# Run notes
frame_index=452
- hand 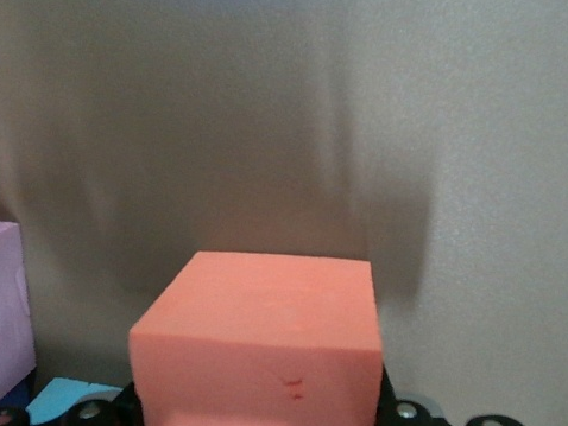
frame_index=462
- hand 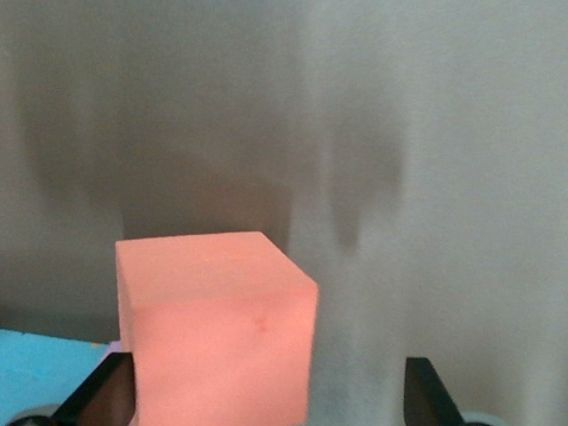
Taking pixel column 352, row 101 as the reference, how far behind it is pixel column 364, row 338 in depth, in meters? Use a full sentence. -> The distance from the camera to pixel column 364, row 338 exceeds that to pixel column 352, row 101 by 0.031m.
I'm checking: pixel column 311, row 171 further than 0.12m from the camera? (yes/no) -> yes
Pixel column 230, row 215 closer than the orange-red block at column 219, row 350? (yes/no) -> no
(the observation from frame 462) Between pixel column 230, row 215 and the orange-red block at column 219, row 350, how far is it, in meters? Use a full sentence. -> A straight line from the orange-red block at column 219, row 350 to pixel column 230, row 215 would be 0.070m long.
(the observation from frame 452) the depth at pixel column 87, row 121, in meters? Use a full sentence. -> The depth of pixel column 87, row 121 is 0.161m.
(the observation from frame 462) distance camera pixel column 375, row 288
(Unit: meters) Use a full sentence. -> The scene depth at pixel column 375, row 288 is 0.215m.
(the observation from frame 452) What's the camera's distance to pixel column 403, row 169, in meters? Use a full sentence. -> The distance from the camera to pixel column 403, row 169 is 0.153m.
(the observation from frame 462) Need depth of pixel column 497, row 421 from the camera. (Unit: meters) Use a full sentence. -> The camera sees pixel column 497, row 421 at a depth of 0.229m.
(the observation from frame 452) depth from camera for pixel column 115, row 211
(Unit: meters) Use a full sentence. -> The depth of pixel column 115, row 211 is 0.168m.
